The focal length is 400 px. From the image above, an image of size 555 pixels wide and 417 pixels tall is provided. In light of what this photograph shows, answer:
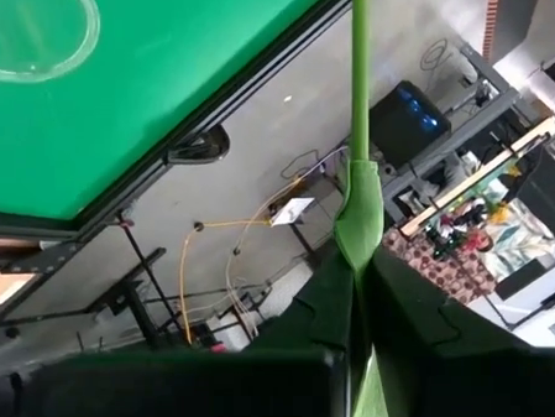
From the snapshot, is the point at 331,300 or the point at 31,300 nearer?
the point at 331,300

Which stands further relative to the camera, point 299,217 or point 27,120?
point 299,217

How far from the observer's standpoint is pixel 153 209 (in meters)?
2.40

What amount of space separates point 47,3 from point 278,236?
3.70 metres

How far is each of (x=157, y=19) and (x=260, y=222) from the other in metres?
3.10

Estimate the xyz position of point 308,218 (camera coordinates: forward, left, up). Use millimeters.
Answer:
(3802, -301, -92)

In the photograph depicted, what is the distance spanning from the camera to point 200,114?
0.44 metres

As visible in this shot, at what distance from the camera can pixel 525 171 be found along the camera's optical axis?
3.02 m

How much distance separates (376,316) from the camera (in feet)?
0.28

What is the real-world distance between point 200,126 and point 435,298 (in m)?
0.40

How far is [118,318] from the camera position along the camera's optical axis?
344.3 centimetres

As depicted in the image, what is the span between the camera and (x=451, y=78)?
294.6cm

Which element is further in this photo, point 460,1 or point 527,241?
point 527,241

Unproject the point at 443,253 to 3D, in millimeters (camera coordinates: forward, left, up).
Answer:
(3223, -1376, -369)

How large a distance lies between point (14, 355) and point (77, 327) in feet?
1.31

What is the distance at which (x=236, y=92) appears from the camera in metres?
0.43

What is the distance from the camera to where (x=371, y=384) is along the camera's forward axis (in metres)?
0.09
